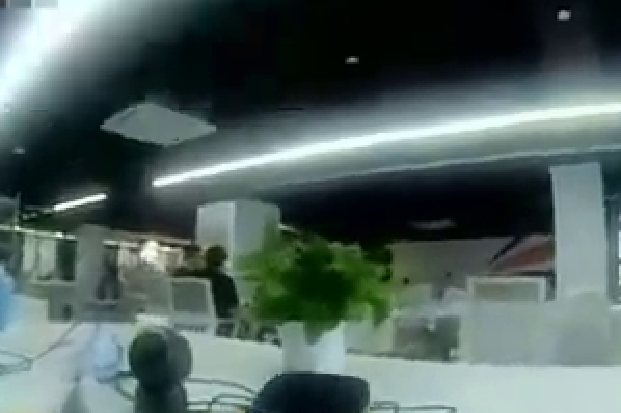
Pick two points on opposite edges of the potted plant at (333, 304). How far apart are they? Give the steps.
Actual size ≈ 28.9 cm
Opposite edges: (252, 300), (389, 307)
Apparent size = √((389 − 252)² + (307 − 300)²) = 137 px
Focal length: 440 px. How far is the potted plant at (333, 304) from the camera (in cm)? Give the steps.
Depth = focal length × actual size / apparent size = 440 × 28.9 / 137 = 92.8 cm
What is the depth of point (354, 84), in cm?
349.9
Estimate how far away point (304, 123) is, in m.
4.163
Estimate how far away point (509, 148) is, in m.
4.460
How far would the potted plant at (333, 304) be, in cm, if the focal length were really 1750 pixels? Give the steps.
Depth = focal length × actual size / apparent size = 1750 × 28.9 / 137 = 369.2 cm
